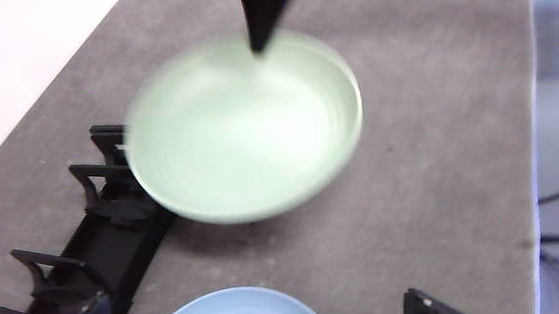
I'm about to grab the green plate. How wide is it?
Answer:
20 centimeters
